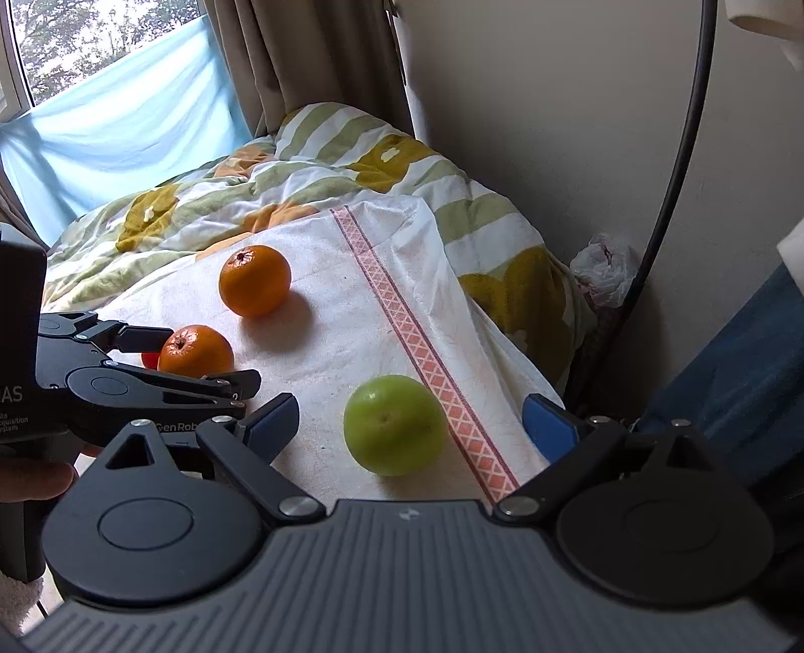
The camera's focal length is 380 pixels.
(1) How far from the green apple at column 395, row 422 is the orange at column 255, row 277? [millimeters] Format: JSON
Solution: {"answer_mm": 169}
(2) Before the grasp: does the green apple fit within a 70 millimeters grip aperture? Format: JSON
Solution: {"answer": true}
